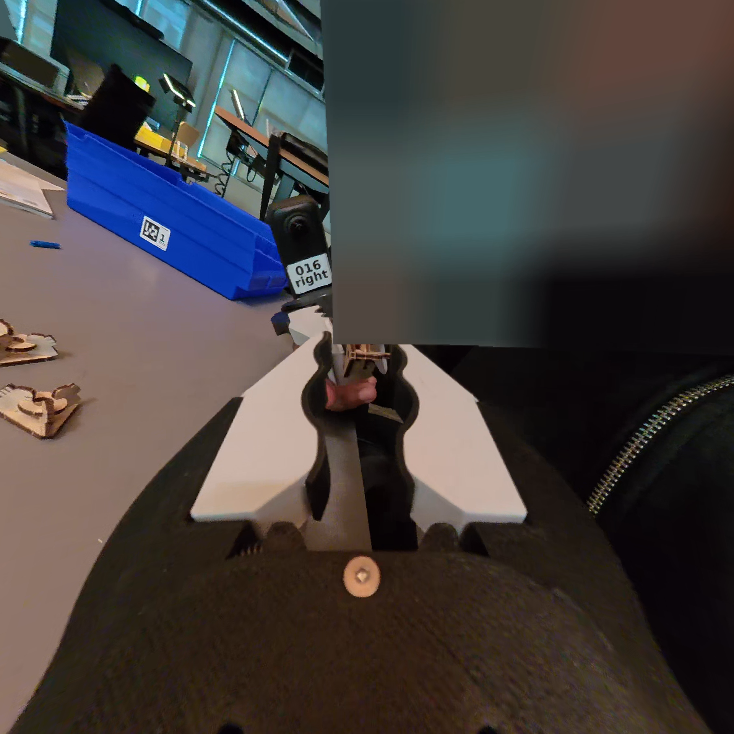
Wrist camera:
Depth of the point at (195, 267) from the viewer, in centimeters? about 43.5 cm
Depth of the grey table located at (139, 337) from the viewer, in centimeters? about 26.2 cm
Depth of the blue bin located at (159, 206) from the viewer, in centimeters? about 41.1 cm
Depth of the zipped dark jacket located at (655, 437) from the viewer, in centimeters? about 14.1 cm
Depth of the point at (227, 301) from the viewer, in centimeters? about 43.8 cm
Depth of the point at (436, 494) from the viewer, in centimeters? about 6.7 cm
